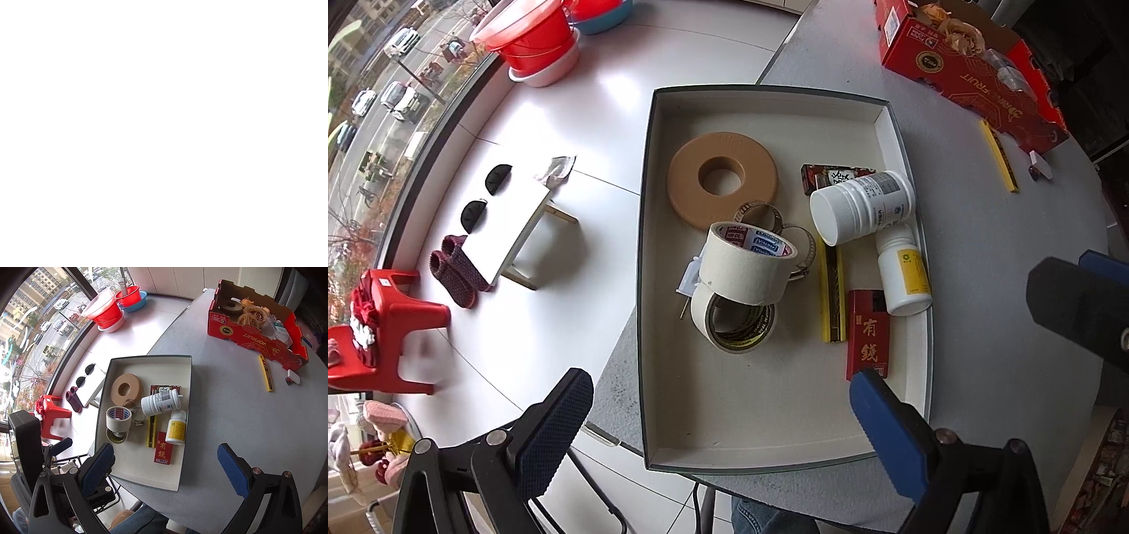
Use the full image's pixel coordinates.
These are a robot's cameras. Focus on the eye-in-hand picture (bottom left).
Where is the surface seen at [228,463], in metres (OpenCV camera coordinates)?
(0.051, 0.046, 0.087)

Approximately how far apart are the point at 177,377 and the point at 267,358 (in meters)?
0.263

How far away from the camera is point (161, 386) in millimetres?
273

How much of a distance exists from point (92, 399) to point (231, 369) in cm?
87.7

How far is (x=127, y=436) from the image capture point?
253 mm

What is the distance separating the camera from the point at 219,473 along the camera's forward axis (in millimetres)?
231

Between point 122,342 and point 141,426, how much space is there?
104.7cm

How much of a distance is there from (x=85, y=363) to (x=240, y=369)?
1.378 m

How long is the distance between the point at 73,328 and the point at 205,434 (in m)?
1.976

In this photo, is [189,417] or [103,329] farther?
[103,329]

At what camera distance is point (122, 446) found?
279 millimetres

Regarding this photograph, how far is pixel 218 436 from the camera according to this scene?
0.247m

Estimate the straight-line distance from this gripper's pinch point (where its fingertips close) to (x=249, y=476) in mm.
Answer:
88

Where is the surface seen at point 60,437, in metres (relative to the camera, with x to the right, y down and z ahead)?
(-1.150, 0.328, 1.012)

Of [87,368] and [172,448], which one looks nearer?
[172,448]

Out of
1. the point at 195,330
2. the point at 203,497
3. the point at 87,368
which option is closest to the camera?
the point at 203,497

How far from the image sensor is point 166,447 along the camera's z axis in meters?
0.251

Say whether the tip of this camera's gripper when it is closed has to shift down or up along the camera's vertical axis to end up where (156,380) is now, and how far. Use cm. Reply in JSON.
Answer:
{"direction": "up", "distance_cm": 9.9}

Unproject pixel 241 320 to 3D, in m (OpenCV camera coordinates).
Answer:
(0.200, -0.228, 0.226)

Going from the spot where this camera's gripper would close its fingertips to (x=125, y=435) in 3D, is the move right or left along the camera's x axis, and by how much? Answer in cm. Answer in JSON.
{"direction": "left", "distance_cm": 8.5}

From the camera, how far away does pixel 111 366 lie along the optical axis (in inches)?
11.79

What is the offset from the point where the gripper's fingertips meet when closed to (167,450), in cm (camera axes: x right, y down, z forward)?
(0.3, 5.3, 12.0)

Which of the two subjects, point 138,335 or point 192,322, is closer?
point 192,322

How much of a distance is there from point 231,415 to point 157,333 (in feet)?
3.264

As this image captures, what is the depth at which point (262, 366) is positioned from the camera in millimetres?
240

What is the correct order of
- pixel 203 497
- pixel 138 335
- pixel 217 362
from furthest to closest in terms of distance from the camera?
pixel 138 335
pixel 217 362
pixel 203 497

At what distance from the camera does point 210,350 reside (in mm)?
283
